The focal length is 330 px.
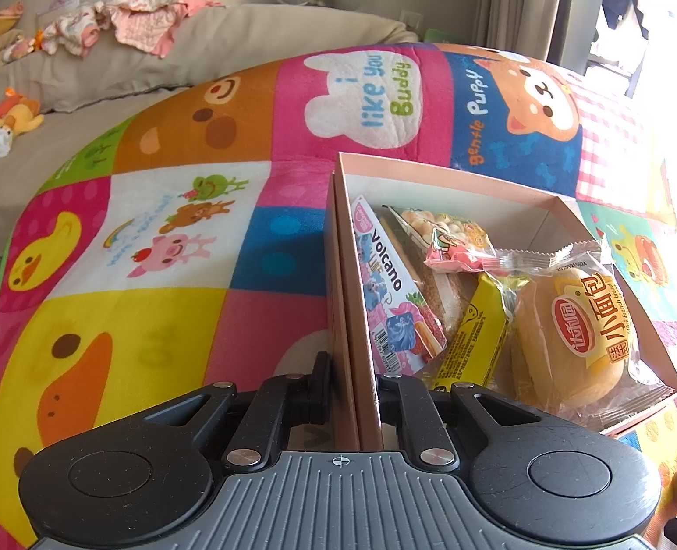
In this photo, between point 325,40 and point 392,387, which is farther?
point 325,40

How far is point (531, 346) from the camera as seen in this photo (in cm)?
13.0

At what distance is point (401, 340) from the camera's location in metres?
0.16

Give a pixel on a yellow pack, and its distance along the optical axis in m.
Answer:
(475,340), 0.151 m

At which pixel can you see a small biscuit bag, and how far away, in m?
[444,239], 0.193 m

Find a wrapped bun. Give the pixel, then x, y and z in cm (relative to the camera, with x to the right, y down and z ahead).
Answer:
[575, 340], at (10.5, 2.8, 11.7)

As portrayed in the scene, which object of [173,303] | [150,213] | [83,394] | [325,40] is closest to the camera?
[83,394]

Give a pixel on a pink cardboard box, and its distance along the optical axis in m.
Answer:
[448,173], 0.219 m

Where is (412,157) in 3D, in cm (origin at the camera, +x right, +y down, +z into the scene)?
(8.1, -13.1, 34.3)

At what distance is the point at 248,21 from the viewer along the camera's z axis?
70.3cm

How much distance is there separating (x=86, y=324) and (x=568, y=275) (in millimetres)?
289

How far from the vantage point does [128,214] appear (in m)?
0.31

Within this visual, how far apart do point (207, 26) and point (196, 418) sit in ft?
3.40

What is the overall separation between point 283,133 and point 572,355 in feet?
1.06

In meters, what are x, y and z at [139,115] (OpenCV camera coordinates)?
(-0.251, -0.203, 0.324)

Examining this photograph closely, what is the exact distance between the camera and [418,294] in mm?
167

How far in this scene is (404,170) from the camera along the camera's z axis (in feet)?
0.70

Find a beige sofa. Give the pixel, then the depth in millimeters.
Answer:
[120,81], 749 millimeters

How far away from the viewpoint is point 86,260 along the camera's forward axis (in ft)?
0.81

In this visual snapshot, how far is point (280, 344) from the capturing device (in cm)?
17.1

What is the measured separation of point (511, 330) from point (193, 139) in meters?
0.34
